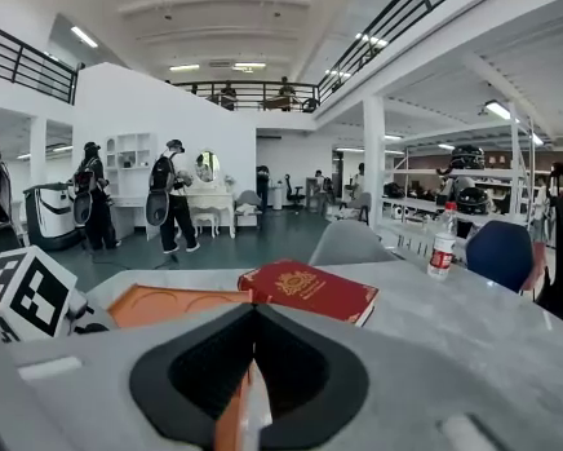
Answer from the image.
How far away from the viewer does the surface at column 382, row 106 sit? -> ~2.67 metres
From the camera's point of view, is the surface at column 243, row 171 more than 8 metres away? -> No
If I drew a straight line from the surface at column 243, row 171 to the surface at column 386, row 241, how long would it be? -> ~2.78 metres
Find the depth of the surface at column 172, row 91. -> ~2.66 metres
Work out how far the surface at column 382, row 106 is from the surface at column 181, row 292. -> ~3.60 metres
